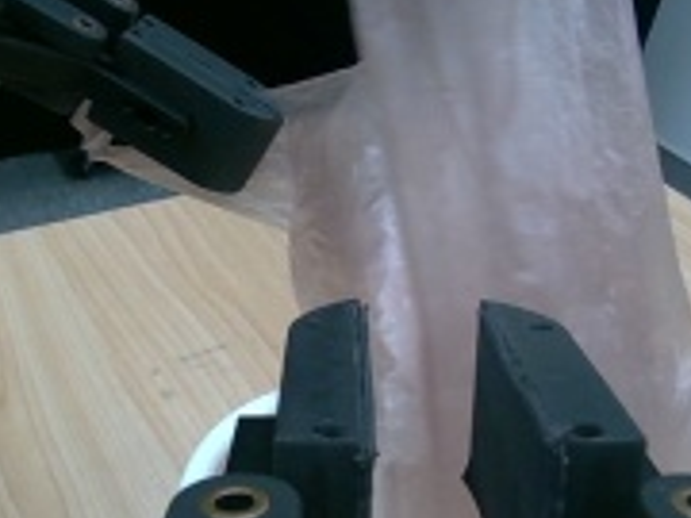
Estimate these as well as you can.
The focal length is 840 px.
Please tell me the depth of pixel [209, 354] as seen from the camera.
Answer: 42.2 cm or so.
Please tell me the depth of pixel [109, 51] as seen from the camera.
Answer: 19.3 cm or so.
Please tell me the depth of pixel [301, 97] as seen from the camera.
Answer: 19.6 cm or so.
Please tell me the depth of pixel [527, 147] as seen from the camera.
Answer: 14.3 cm or so.
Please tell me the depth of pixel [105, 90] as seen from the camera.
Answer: 18.9 cm or so.
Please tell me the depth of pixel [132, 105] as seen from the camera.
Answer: 19.1 cm or so.
